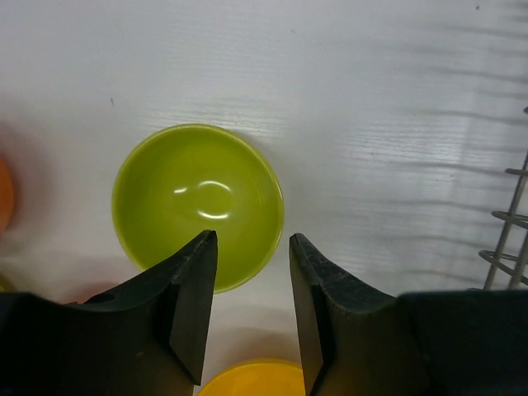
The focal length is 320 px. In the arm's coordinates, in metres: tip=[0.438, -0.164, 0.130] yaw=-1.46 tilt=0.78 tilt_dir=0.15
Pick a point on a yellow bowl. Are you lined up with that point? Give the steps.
Yellow bowl: at (262, 377)
Spot straight below the gripper: (263, 210)
Offset right in the image ≈ -0.002 m
Offset up in the image ≈ -0.134 m
Image right, in the arm's axes = (cos(yaw), sin(yaw)) = (cos(-1.46), sin(-1.46)) = (0.111, -0.994)
Image up, in the arm's axes = (-sin(yaw), cos(yaw)) = (0.994, 0.111)
Move = offset right × image right + offset up × image up = -0.002 × (0.111, -0.994) + (-0.134) × (0.994, 0.111) = (-0.133, -0.013) m
New position = tip + move = (0.438, -0.164) + (-0.133, -0.013) = (0.305, -0.177) m
Distance to move = √((-0.133)² + (-0.013)²) = 0.134 m
Lined up (within 0.02 m)? 0.134 ≥ 0.02, so no
